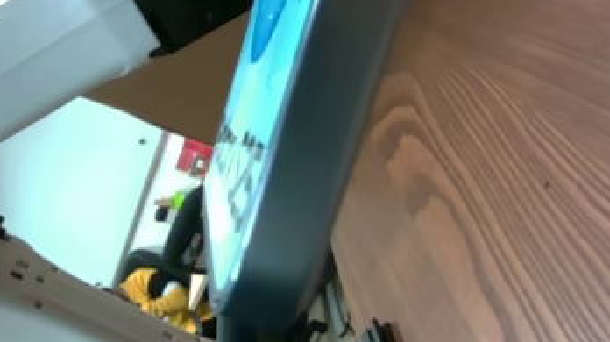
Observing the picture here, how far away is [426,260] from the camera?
53.8 cm

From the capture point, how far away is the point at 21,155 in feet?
7.730

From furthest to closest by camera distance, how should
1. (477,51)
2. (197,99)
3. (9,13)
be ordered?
1. (197,99)
2. (477,51)
3. (9,13)

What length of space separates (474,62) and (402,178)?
14.0cm

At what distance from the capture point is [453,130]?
576mm

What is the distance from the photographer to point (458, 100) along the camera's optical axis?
586 mm

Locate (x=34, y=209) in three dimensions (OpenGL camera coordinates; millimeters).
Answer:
(-1220, -171, -2427)

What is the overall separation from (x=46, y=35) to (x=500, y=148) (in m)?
0.373

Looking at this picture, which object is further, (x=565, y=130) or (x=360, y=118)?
(x=565, y=130)

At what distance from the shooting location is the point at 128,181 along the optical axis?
2.464 m

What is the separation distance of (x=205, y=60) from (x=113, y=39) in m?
0.571

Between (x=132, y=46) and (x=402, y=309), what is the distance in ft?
1.290

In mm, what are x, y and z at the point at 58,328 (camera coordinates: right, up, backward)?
(-146, -94, -317)

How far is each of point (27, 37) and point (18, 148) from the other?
2.387 m

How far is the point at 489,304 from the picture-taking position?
0.433 meters

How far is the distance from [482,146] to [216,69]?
0.424 meters

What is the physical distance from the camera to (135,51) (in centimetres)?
24.5

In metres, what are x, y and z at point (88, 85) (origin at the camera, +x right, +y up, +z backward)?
(-0.099, 0.039, -0.253)

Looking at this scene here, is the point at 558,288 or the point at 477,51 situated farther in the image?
the point at 477,51

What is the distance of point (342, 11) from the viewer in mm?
47

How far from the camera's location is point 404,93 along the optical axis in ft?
2.354

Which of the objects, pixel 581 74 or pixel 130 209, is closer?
pixel 581 74

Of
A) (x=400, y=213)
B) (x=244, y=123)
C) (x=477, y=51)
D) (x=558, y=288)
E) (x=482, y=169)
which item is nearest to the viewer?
(x=244, y=123)
